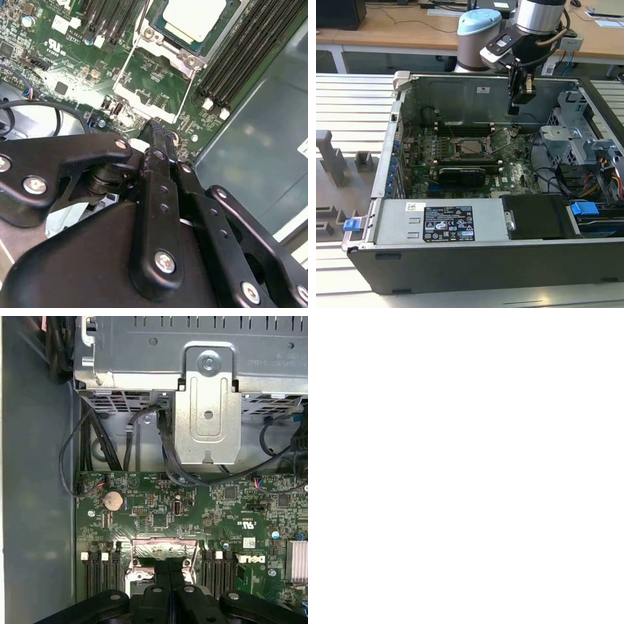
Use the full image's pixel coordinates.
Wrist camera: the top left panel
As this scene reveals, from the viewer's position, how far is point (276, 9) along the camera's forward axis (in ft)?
0.739

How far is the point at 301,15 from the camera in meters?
0.229

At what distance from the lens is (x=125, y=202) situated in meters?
0.086

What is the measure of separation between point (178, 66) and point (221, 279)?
198mm

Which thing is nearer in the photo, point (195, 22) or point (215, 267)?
point (215, 267)

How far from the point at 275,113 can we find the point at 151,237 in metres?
0.185

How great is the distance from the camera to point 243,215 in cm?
11.2

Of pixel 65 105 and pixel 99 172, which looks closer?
pixel 99 172

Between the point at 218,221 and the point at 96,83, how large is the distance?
0.197 m

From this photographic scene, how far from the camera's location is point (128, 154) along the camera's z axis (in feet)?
0.362

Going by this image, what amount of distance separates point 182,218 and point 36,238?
5.8cm

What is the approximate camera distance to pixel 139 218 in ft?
0.252

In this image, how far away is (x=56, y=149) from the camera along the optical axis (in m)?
0.086

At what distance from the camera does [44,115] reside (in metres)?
0.271

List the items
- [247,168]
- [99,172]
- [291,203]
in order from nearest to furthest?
1. [99,172]
2. [291,203]
3. [247,168]

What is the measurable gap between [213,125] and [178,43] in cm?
9.3

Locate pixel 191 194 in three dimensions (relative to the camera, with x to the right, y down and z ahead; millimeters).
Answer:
(15, 16, 104)

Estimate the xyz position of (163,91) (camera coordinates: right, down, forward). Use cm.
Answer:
(0.9, -6.2, 25.5)

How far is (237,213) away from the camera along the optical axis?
0.111 metres

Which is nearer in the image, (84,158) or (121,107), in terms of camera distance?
(84,158)

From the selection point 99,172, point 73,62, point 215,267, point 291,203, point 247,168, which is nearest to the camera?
point 215,267

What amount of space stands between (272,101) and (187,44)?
0.090 m

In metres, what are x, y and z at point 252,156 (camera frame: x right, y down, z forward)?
(0.080, 0.002, 0.213)
